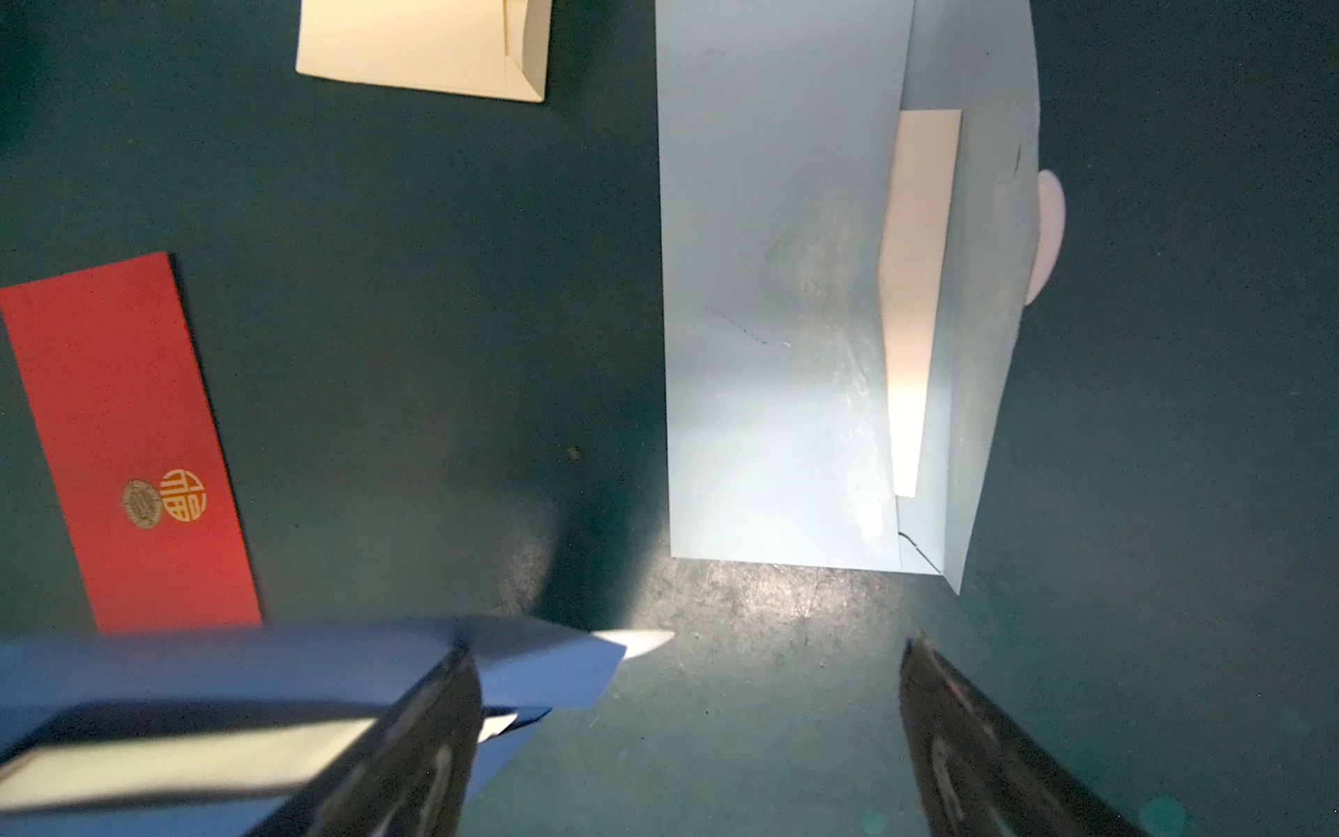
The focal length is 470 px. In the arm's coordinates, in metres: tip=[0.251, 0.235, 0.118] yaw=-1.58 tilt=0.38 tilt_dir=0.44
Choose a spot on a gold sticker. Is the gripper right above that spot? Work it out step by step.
Gold sticker: at (178, 486)
Spot straight below the gripper: (724, 509)
Offset right in the picture ~ -0.283 m
Offset up in the picture ~ -0.006 m, after correcting for the viewing angle (in raw pixels, the point is above the landing spot)
Picture right, in the arm's axes = (cos(yaw), sin(yaw)) = (cos(-1.58), sin(-1.58)) = (-0.009, -1.000)
Picture up, in the arm's axes = (-sin(yaw), cos(yaw)) = (1.000, -0.009)
Move = offset right * picture right + offset up * picture up = -0.283 * (-0.009, -1.000) + (-0.006) * (1.000, -0.009) = (-0.003, 0.283) m
Target = tip + move = (0.251, 0.235) + (-0.003, 0.283) = (0.248, 0.518) m
Length of the move = sqrt((-0.003)**2 + 0.283**2) = 0.283 m
Lined up (within 0.02 m)? 0.283 >= 0.02, so no
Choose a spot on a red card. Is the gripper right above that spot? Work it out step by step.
Red card: at (137, 416)
Spot straight below the gripper: (724, 509)
Offset right in the picture ~ -0.303 m
Offset up in the picture ~ 0.028 m
Picture right, in the arm's axes = (cos(yaw), sin(yaw)) = (cos(-1.58), sin(-1.58)) = (-0.009, -1.000)
Picture up, in the arm's axes = (-sin(yaw), cos(yaw)) = (1.000, -0.009)
Move = offset right * picture right + offset up * picture up = -0.303 * (-0.009, -1.000) + 0.028 * (1.000, -0.009) = (0.031, 0.303) m
Target = tip + move = (0.251, 0.235) + (0.031, 0.303) = (0.282, 0.538) m
Length of the move = sqrt(0.031**2 + 0.303**2) = 0.305 m
Lined up (within 0.02 m)? 0.305 >= 0.02, so no
